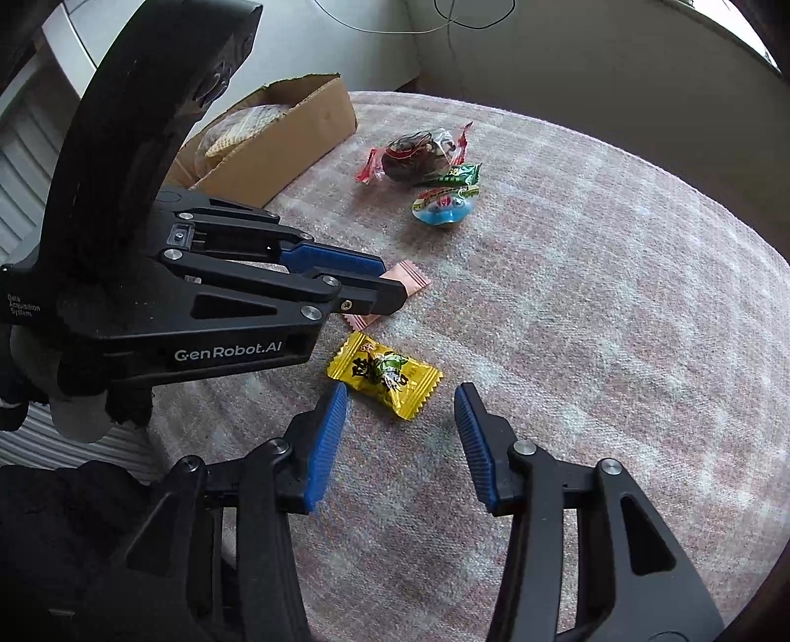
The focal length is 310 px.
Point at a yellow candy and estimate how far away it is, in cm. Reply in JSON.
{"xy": [401, 382], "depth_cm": 13.4}
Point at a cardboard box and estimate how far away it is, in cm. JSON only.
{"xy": [322, 119], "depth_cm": 22.2}
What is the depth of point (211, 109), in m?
0.319
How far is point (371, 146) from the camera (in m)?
0.243
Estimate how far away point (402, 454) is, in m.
0.126
